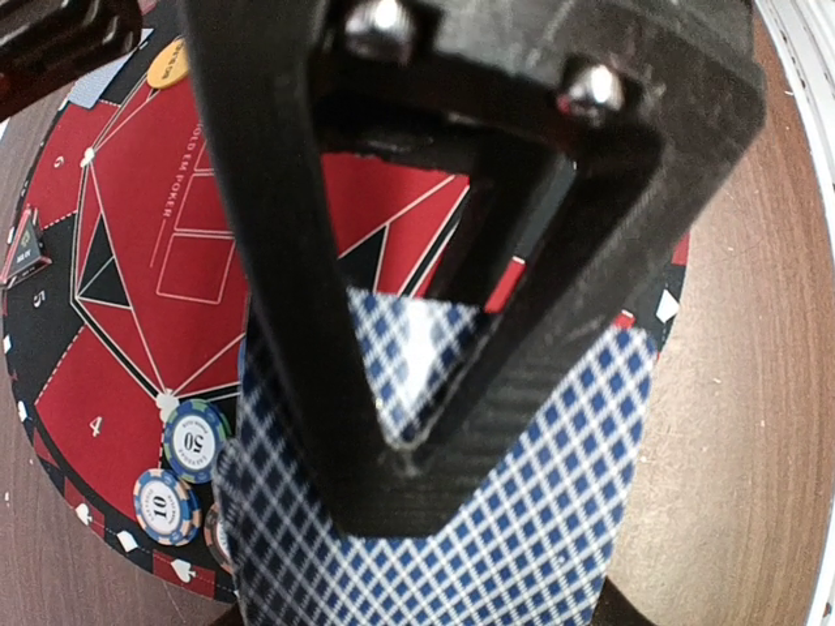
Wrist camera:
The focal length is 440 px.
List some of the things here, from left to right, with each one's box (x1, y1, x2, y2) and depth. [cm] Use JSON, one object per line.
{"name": "red poker mat", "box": [4, 3, 686, 601], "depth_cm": 20.9}
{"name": "blue poker chip", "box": [133, 468, 202, 546], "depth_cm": 18.0}
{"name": "blue poker chip", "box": [163, 400, 230, 484], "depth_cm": 18.5}

